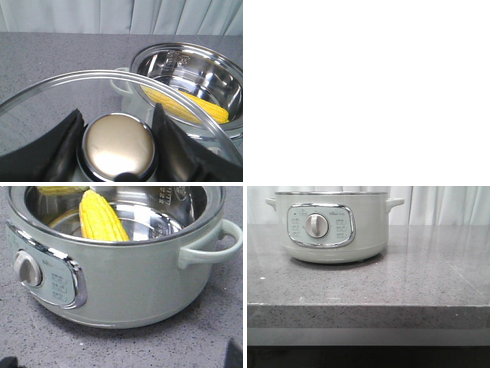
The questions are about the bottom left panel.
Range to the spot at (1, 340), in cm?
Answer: About 38.7 cm
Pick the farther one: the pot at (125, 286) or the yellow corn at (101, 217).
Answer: The yellow corn
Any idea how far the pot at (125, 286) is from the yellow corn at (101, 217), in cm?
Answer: About 11.7 cm
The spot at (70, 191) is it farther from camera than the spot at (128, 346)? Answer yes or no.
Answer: Yes
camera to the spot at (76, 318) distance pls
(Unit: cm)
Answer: About 36.9 cm
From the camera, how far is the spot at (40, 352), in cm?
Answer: About 37.5 cm
